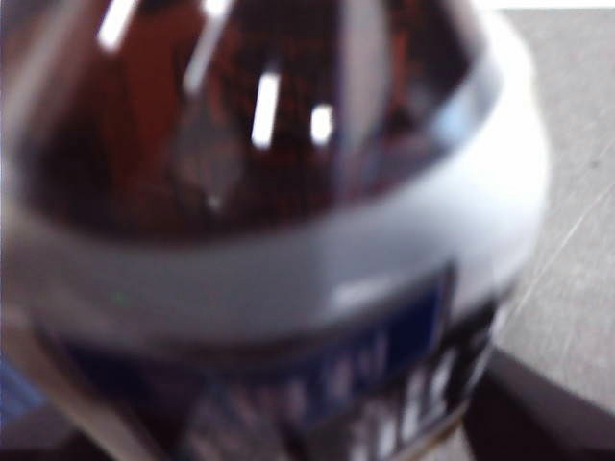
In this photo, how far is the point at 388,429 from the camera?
182 millimetres

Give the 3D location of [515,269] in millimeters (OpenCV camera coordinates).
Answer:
(110, 22, 239)

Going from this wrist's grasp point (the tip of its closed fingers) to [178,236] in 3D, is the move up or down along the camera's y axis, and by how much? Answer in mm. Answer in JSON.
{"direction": "up", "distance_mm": 27}

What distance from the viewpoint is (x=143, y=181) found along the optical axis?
18.5cm

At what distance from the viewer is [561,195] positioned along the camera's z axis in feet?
0.907

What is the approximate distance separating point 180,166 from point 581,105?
1.059 feet

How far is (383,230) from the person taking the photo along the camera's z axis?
182mm

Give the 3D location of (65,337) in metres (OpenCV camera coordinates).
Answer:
(-0.126, 0.055, 0.221)

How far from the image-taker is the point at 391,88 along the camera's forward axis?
215 millimetres

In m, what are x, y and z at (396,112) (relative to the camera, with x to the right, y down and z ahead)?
(0.040, -0.057, 0.213)

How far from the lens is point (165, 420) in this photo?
9.9cm

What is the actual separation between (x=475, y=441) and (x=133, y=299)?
0.193 metres

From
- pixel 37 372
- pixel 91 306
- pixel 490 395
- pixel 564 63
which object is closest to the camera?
pixel 490 395

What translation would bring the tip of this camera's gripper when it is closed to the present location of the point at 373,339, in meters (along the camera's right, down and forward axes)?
(0.019, 0.009, 0.029)

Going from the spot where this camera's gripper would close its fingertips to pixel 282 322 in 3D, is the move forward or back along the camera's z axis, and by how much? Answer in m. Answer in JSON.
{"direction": "forward", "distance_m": 0.034}

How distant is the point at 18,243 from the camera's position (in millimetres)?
209

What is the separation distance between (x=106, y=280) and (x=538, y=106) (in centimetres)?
33.9

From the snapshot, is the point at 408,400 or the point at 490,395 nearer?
the point at 490,395

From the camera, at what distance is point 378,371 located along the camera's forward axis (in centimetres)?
16.2

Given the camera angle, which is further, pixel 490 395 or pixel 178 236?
pixel 178 236

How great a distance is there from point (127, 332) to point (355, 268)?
0.094m

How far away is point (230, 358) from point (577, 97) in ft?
1.113

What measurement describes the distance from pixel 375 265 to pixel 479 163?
0.556 ft

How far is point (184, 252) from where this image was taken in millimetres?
175

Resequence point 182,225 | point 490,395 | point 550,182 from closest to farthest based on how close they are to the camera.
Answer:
point 490,395, point 182,225, point 550,182

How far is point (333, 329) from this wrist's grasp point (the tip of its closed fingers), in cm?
3.3
